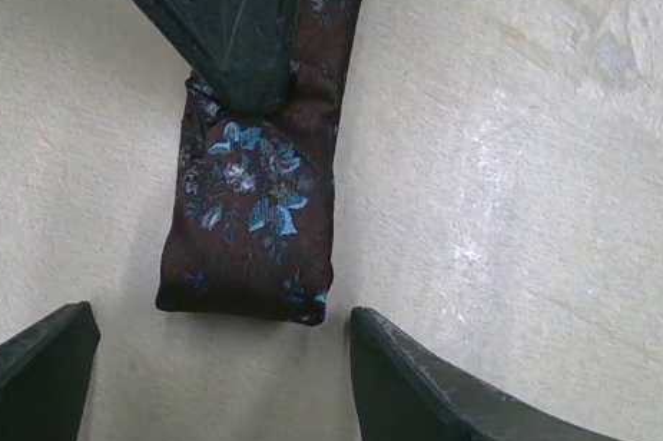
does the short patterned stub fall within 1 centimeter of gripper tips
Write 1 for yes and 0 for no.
0
